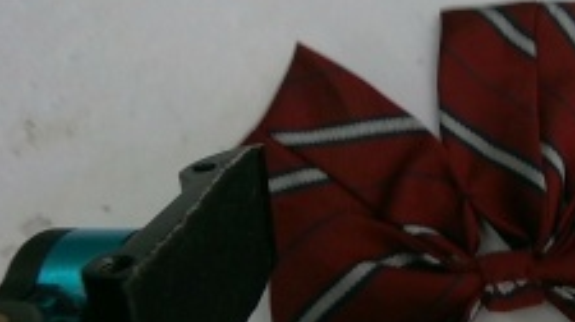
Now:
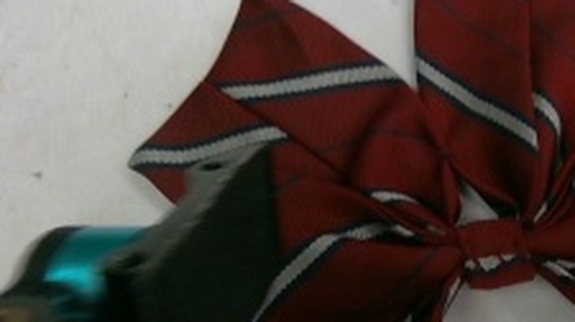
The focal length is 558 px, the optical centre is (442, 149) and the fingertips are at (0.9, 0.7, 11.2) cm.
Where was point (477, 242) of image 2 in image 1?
[494, 270]
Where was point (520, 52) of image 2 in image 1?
[529, 107]
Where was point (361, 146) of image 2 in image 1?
[393, 187]
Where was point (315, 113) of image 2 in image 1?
[353, 158]
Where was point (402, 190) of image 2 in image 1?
[429, 225]
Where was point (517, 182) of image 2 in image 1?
[528, 219]
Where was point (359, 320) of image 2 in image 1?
out of view
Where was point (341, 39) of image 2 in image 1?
[375, 94]
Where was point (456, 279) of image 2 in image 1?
[476, 302]
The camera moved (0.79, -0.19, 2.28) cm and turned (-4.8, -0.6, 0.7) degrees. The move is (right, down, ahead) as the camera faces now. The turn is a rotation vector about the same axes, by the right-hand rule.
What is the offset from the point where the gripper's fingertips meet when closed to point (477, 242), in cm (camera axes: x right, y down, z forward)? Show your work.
Match in image 1: (494, 270)
Lens distortion: small
Without the rotation = (494, 270) rotated by (4.8, 0.6, -0.7) degrees = (500, 221)
Parallax in x = 500 - 477 = 23 px
Pixels from centre = 500 - 442 = 58 px
Depth = (focal length * move right - pixels from centre * move ahead) / parallax = (558 * 0.79 - 58 * 2.28) / 23 = (440.82 - 132.24) / 23 = 308.58 / 23 = 13.4 cm
Right of the camera = (x - centre x) * depth / focal length = (477 - 442) * 13.4 / 558 = 0.8 cm
Down from the camera = (y - centre y) * depth / focal length = (242 - 149) * 13.4 / 558 = 2.2 cm
From the fingertips = (right, down, depth) - fingertips = (0.8, 2.2, 13.4) - (0.9, 0.7, 11.2) = (-0.1, 1.5, 2.2) cm
Between the fingers? no
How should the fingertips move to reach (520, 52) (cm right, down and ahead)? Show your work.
Match in image 1: (529, 107)
Lens distortion: small
Without the rotation = (529, 107) rotated by (4.8, 0.6, -0.7) degrees = (535, 58)
Parallax in x = 535 - 520 = 15 px
Pixels from centre = 535 - 442 = 93 px
Depth = (focal length * move right - pixels from centre * move ahead) / parallax = (558 * 0.79 - 93 * 2.28) / 15 = (440.82 - 212.04) / 15 = 228.78 / 15 = 15.3 cm
Right of the camera = (x - centre x) * depth / focal length = (520 - 442) * 15.3 / 558 = 2.1 cm
Down from the camera = (y - centre y) * depth / focal length = (52 - 149) * 15.3 / 558 = -2.7 cm
From the fingertips = (right, down, depth) - fingertips = (2.1, -2.7, 15.3) - (0.9, 0.7, 11.2) = (1.2, -3.4, 4.1) cm
Between the fingers? no
